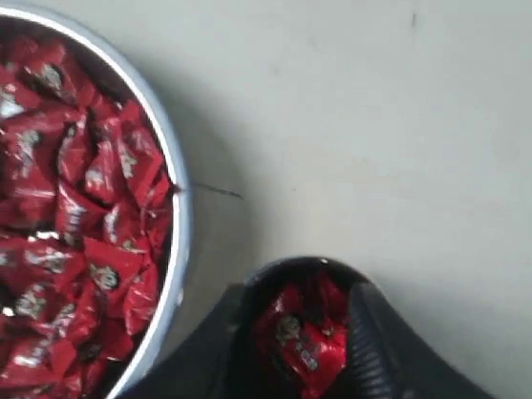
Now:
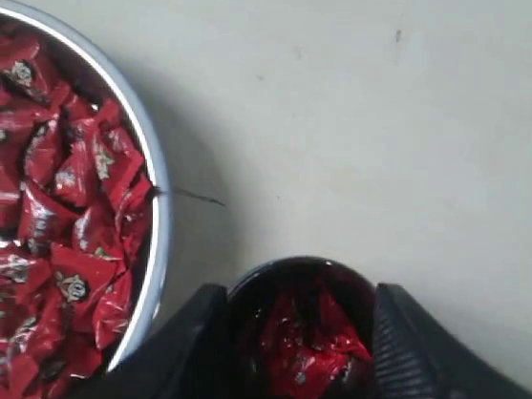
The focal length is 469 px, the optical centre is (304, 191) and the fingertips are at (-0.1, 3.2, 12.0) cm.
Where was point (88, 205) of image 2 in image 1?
[115, 202]
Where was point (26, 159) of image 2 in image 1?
[58, 159]
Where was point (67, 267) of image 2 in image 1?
[99, 259]
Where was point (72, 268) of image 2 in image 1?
[103, 260]
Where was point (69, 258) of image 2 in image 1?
[101, 250]
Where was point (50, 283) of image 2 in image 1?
[84, 274]
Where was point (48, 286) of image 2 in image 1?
[83, 277]
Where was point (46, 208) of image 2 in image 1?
[78, 205]
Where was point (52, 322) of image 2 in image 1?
[87, 309]
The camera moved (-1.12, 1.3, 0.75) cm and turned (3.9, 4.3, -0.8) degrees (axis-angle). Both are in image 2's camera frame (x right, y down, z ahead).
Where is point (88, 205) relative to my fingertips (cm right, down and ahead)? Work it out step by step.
Match in image 1: (115, 202)
Lens distortion: small
Corrected for the turn = (115, 202) rotated by (-3.9, -4.3, 0.8) degrees = (72, 232)
Parallax in y = 232 - 205 = 27 px
Pixels from centre = 232 - 191 = 41 px
Depth = (focal length · move down - pixels from centre · move ahead) / parallax = (469 · 1.3 - 41 · 0.75) / 27 = (609.7 - 30.75) / 27 = 578.95 / 27 = 21.4 cm
Right of the camera = (x - centre x) · depth / focal length = (88 - 304) · 21.4 / 469 = -9.9 cm
Down from the camera = (y - centre y) · depth / focal length = (205 - 191) · 21.4 / 469 = 0.6 cm
From the fingertips = (right, down, depth) - fingertips = (-9.9, 0.6, 21.4) - (-0.1, 3.2, 12.0) = (-9.8, -2.6, 9.4) cm
If I closed now, would that point be between the fingertips? no
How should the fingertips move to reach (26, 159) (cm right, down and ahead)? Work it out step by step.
Match in image 1: (58, 159)
Lens distortion: small
Corrected for the turn = (58, 159) rotated by (-3.9, -4.3, 0.8) degrees = (12, 186)
Parallax in y = 186 - 159 = 27 px
Pixels from centre = 186 - 191 = -5 px
Depth = (focal length · move down - pixels from centre · move ahead) / parallax = (469 · 1.3 - (-5) · 0.75) / 27 = (609.7 - (-3.75)) / 27 = 613.45 / 27 = 22.7 cm
Right of the camera ≈ -13.3 cm
Down from the camera ≈ -1.5 cm
From the fingertips = (right, down, depth) - fingertips = (-13.3, -1.5, 22.7) - (-0.1, 3.2, 12.0) = (-13.2, -4.7, 10.7) cm
If I closed now, would that point be between the fingertips? no
